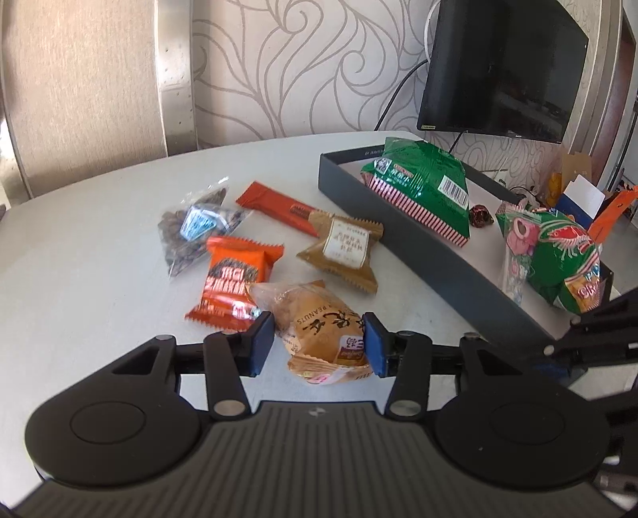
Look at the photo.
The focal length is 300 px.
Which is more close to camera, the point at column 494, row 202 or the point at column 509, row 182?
The point at column 494, row 202 is nearer.
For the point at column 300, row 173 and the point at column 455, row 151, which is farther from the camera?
The farther one is the point at column 455, row 151.
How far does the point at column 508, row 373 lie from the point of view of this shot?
I'd say 72 mm.
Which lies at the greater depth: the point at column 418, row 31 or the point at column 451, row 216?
The point at column 418, row 31 sits farther back.
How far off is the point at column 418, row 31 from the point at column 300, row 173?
Around 529 mm, point to point.
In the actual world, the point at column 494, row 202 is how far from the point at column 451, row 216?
My estimate is 124 mm.
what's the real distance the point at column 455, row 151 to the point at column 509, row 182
Somewhere around 538 mm.
